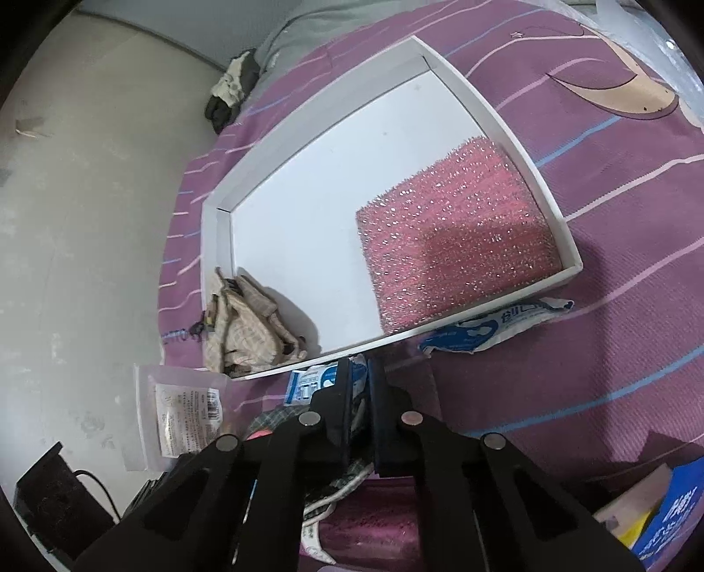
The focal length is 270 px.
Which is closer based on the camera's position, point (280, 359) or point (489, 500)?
point (489, 500)

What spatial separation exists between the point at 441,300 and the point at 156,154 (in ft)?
2.381

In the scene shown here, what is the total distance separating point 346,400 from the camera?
0.090m

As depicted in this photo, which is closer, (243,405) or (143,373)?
(143,373)

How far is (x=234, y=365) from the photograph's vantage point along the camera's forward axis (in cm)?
18.7

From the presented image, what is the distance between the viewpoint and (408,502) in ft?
0.317

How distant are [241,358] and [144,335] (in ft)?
1.329

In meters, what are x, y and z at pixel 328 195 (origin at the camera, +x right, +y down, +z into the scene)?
(-0.022, -0.076, 0.194)

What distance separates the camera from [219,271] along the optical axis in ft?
0.733

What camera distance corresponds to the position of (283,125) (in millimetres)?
192

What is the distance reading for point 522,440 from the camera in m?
0.087

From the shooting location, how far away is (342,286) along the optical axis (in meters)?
0.171

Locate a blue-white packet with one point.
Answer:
(317, 381)

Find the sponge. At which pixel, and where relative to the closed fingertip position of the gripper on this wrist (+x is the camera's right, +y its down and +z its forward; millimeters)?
[457, 220], offset (46, -72, -12)

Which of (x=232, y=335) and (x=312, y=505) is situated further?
(x=232, y=335)

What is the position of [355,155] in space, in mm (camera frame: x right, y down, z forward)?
(-2, -105, 185)

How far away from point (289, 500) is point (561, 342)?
114 millimetres

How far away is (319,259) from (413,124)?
0.389 feet

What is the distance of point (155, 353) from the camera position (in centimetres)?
40.9
